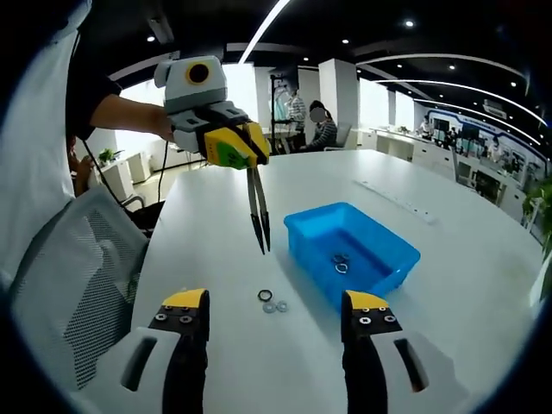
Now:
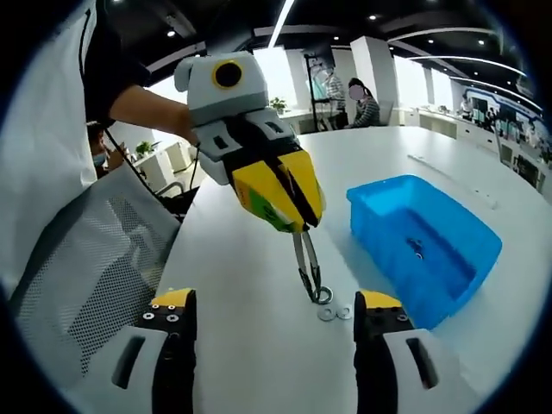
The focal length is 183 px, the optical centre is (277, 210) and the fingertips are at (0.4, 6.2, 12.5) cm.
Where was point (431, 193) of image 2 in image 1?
[360, 217]
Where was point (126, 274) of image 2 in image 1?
[106, 285]
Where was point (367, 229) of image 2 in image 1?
[300, 248]
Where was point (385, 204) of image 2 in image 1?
[317, 227]
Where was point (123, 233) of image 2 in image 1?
[97, 245]
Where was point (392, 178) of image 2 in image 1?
[325, 206]
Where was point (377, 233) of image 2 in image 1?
[307, 251]
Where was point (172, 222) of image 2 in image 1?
[141, 237]
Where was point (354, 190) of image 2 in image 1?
[290, 216]
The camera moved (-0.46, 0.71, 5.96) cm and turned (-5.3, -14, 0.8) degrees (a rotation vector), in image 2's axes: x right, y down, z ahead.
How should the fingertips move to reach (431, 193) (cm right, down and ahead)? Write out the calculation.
Same point in image 1: (360, 217)
Lens distortion: too large to triangulate
Depth ≈ 17.1 cm
Right of the camera ≈ 19.8 cm
Down from the camera ≈ -2.2 cm
From the fingertips = (right, down, depth) - fingertips = (19.8, -2.2, 17.1) - (0.4, 6.2, 12.5) = (19.4, -8.4, 4.6) cm
If I closed now, would that point be between the fingertips? no
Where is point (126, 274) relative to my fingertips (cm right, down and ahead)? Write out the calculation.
Same point in image 1: (106, 285)
Lens distortion: too large to triangulate
Depth ≈ 17.3 cm
Right of the camera ≈ -20.5 cm
Down from the camera ≈ 8.7 cm
From the fingertips = (right, down, depth) - fingertips = (-20.5, 8.7, 17.3) - (0.4, 6.2, 12.5) = (-20.9, 2.5, 4.8) cm
If I closed now, would that point be between the fingertips? no
